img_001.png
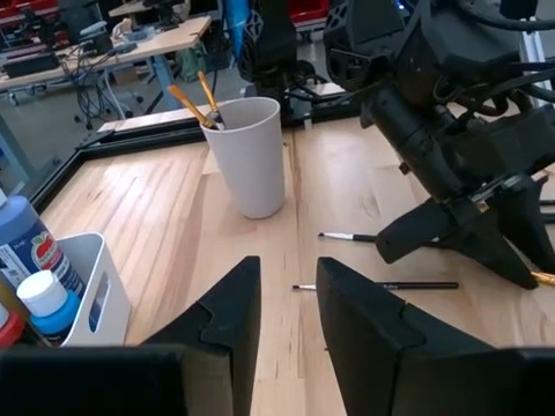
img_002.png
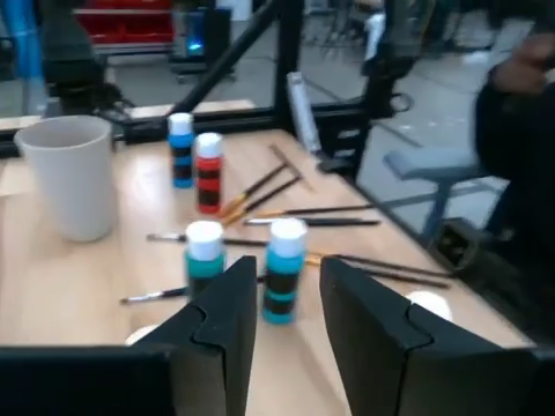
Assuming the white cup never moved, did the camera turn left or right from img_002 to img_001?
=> left
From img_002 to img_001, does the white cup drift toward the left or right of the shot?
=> right
